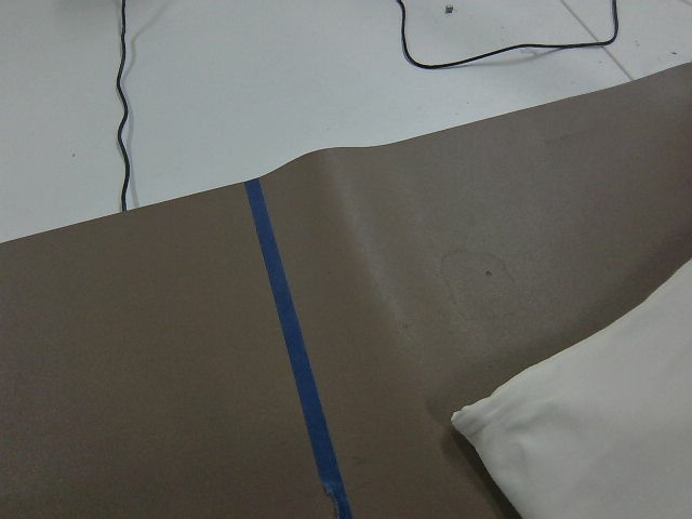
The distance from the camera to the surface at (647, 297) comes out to 288 mm.
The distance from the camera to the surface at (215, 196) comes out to 338 mm.
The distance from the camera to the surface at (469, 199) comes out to 328 mm.
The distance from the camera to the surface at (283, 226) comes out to 322 mm.
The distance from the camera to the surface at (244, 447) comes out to 255 mm.
